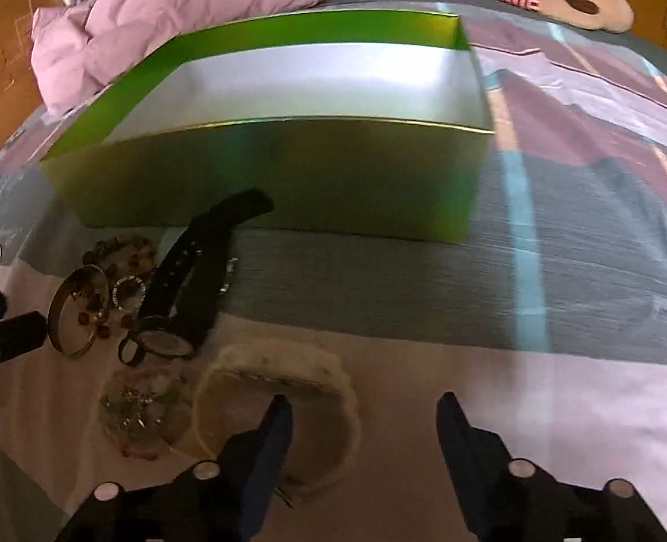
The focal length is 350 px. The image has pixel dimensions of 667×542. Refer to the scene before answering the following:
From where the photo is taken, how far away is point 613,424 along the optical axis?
11.3cm

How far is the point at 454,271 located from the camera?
170 mm

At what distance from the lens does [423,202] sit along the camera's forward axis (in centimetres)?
15.9

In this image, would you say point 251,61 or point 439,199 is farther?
point 251,61

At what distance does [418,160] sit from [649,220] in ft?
0.580

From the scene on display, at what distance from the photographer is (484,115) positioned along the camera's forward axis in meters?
0.130

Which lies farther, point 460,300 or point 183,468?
point 460,300

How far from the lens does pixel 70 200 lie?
20.1cm

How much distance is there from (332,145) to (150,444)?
15.7 cm

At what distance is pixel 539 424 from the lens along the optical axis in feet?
0.399

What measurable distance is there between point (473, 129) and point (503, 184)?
3.89 inches

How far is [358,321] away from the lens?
0.528ft

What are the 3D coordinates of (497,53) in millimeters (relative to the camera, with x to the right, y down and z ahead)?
(196, -282, 350)

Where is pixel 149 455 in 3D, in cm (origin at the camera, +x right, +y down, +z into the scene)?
(-8.8, 8.2, 13.2)

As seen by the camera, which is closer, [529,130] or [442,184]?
[442,184]

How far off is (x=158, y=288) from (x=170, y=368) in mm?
39

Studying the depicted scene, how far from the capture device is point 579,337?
0.463ft
